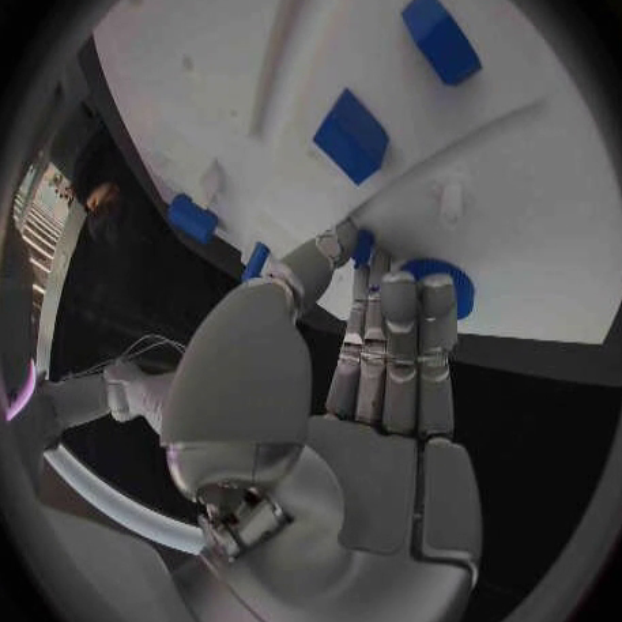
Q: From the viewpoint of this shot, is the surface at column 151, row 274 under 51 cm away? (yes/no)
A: no
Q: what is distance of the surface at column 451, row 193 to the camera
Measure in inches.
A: about 2.3 in
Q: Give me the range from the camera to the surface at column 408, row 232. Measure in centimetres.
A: about 9.7 cm
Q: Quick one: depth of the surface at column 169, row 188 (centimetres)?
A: about 18.3 cm
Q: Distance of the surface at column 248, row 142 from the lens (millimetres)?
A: about 91 mm
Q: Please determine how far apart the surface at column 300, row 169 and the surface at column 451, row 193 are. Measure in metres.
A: about 0.077 m
